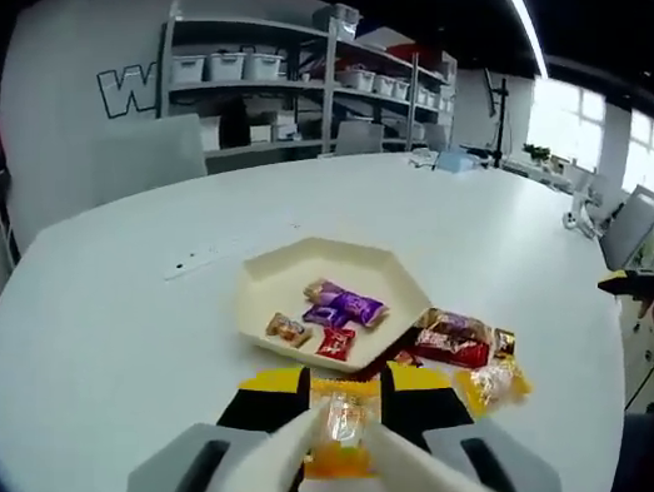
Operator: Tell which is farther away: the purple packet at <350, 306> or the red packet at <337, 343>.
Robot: purple packet
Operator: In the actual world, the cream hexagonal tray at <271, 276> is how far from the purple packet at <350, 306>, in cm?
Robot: 11
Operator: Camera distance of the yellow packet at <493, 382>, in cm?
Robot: 18
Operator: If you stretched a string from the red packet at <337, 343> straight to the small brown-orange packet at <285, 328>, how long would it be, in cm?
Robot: 5
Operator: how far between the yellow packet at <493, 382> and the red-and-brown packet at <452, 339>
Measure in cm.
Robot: 6
